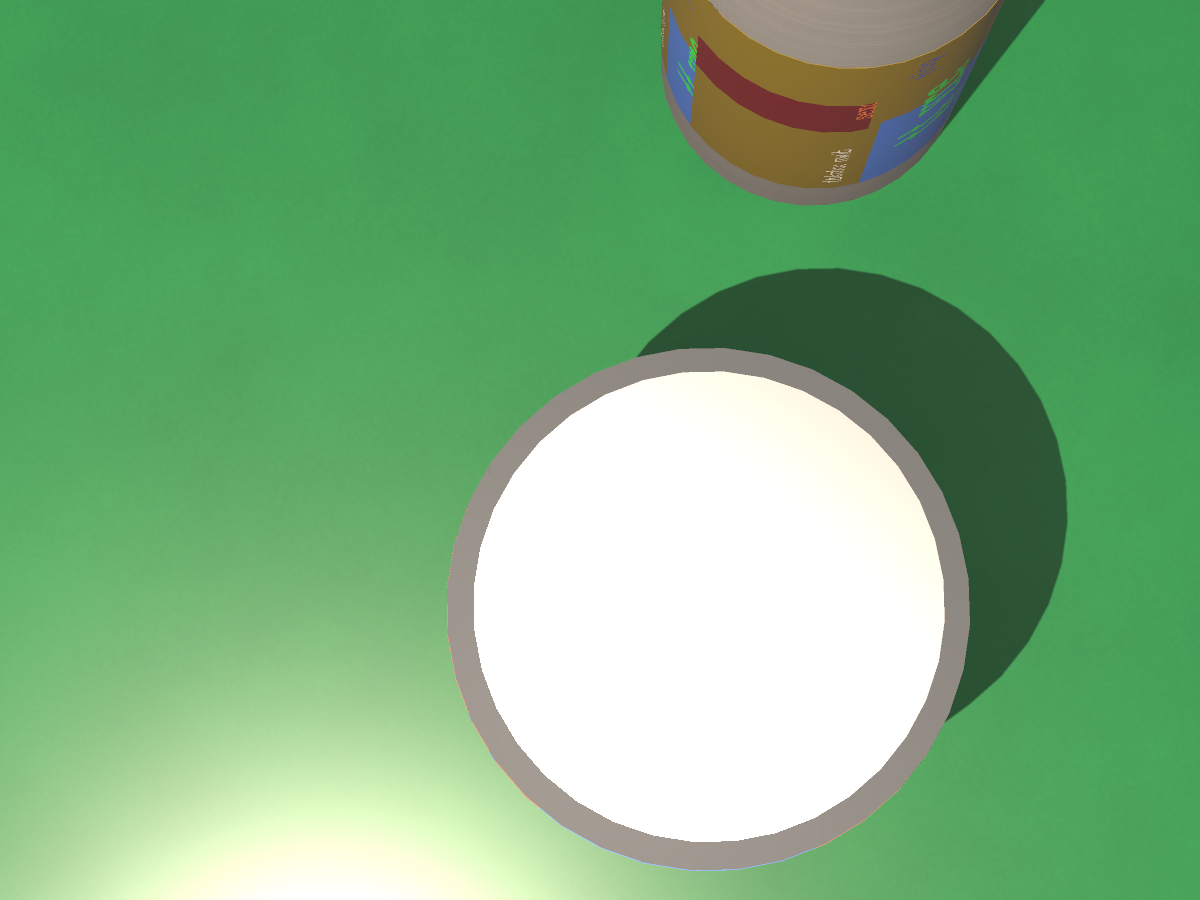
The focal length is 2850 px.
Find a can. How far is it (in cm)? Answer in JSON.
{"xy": [708, 609], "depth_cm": 39.9}
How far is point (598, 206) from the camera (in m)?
0.52
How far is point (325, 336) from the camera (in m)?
0.52
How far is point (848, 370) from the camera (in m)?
0.51
